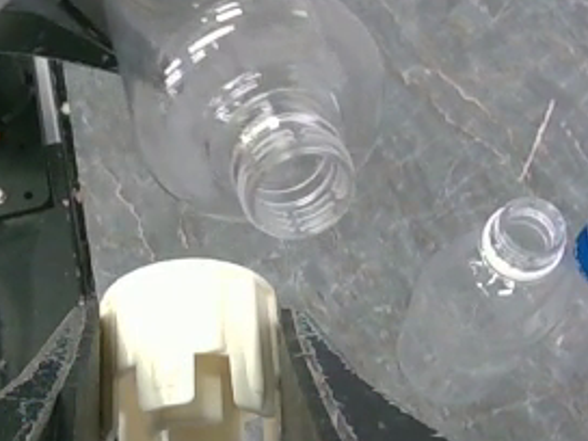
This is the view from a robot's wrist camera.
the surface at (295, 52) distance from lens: 20.8 centimeters
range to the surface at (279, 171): 19.9 centimeters
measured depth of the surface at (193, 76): 20.4 centimeters
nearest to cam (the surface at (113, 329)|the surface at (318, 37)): the surface at (113, 329)
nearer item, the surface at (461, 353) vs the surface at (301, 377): the surface at (301, 377)
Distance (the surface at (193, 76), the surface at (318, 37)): 3.3 centimeters
